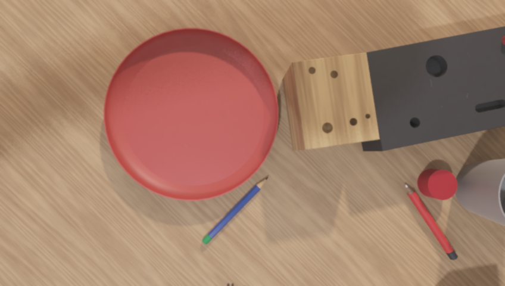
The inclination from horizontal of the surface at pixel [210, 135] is 0 deg.
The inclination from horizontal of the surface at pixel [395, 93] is 0 deg.
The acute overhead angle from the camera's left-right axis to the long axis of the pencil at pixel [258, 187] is 45 deg.
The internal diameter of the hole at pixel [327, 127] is 1 cm.
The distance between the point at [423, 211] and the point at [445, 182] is 4 cm.
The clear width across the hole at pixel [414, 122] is 1 cm.
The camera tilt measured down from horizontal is 87 deg.
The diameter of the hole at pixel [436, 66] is 2 cm.
